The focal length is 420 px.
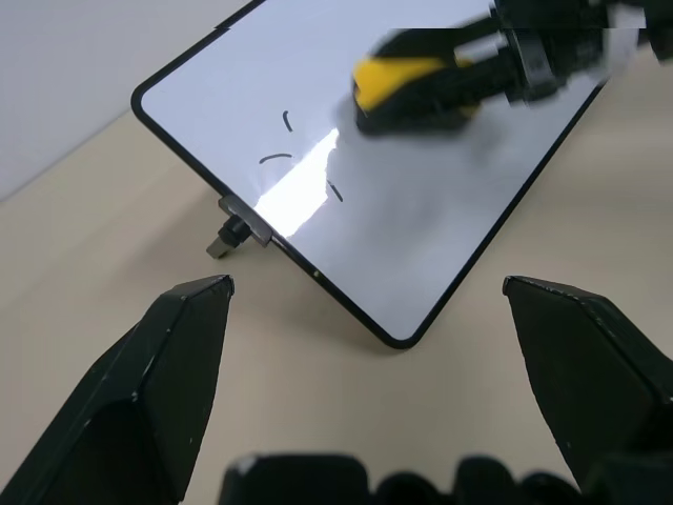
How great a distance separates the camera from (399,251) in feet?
0.766

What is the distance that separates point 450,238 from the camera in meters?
0.246

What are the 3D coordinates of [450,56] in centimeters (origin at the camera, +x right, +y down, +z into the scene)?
(5.7, -10.2, 21.3)

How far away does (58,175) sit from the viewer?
47.4cm

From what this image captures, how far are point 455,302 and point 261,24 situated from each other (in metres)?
0.199

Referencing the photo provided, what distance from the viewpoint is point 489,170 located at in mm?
265

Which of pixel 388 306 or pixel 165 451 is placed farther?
pixel 388 306

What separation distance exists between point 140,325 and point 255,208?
0.495 ft

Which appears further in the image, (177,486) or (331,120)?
(331,120)

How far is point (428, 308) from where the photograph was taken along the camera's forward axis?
23.0cm

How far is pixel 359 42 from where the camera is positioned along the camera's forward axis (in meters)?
0.257

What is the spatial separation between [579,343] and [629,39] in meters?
0.181

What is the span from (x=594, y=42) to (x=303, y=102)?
14.4 cm

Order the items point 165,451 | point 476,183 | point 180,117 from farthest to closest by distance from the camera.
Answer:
1. point 476,183
2. point 180,117
3. point 165,451

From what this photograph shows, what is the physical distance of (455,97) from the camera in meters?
0.206

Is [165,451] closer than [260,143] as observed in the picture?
Yes

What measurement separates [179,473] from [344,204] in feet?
0.575

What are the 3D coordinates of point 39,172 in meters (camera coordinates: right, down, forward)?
(-0.349, -0.098, 0.483)

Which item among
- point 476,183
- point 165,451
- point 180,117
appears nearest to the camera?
point 165,451

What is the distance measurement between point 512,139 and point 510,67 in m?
0.088

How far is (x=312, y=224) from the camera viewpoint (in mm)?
223

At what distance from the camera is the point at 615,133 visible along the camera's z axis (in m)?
0.295

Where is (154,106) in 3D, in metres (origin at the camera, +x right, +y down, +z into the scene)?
(-0.094, -0.077, 0.213)
